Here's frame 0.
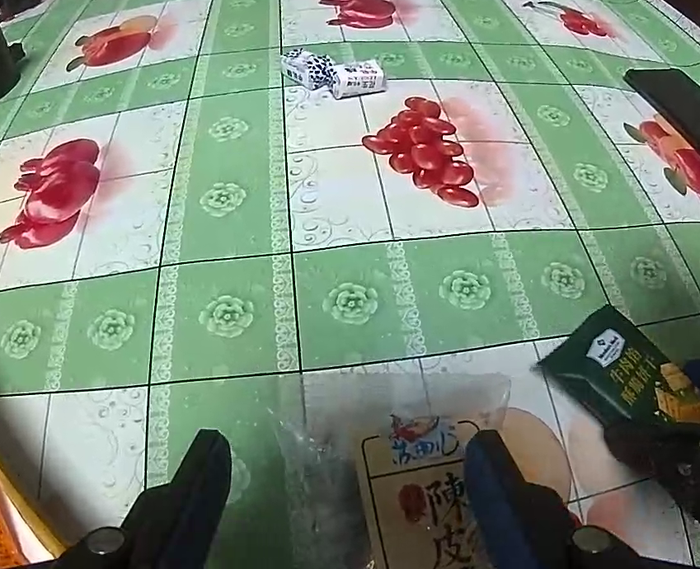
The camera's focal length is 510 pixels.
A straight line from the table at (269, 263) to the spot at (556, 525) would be 169 mm long.
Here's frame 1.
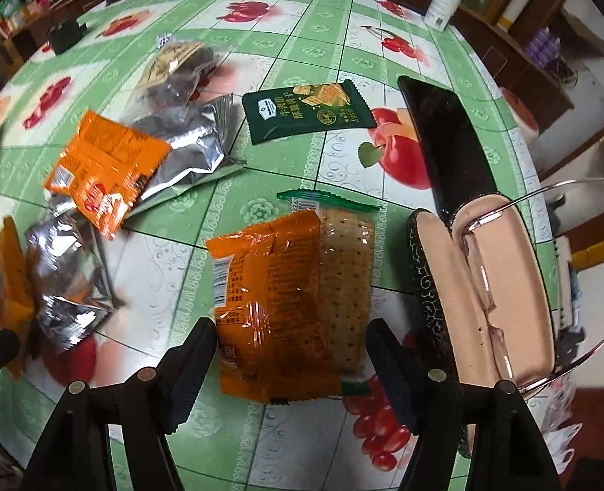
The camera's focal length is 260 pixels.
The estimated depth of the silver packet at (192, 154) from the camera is 135 mm.
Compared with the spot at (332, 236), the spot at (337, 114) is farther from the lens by 44 mm.
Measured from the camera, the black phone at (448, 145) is 186 mm away.
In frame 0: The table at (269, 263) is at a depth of 222 mm.
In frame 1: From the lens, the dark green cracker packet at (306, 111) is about 170 mm away.
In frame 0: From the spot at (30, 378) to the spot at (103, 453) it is 53 mm.
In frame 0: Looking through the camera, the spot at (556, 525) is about 79 mm away.
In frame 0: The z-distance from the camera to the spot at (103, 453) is 169 mm.
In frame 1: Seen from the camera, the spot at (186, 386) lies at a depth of 74 mm.
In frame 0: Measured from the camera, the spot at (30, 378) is 186 mm away.
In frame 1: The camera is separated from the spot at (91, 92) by 167 mm.
